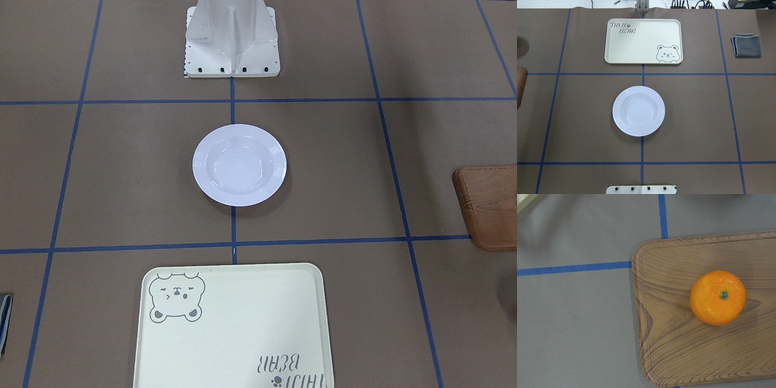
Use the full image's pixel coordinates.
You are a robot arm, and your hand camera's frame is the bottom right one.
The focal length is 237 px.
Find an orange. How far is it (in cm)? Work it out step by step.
Location: (718, 298)
Edge pixels: (700, 320), (734, 275)
Span in the image = √((734 − 700)² + (320 − 275)²) = 56 px
True span ≈ 7.3 cm
Depth = focal length × true span ÷ span in the image = 237 × 7.3 ÷ 56 = 30.9 cm
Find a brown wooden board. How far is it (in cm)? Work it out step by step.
Location: (775, 341)
Edge pixels: (722, 235), (733, 380)
Span in the image = √((733 − 722)² + (380 − 235)²) = 145 px
True span ≈ 21.8 cm
Depth = focal length × true span ÷ span in the image = 237 × 21.8 ÷ 145 = 35.6 cm
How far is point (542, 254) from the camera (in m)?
0.364
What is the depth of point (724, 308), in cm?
30.1
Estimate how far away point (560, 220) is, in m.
0.366
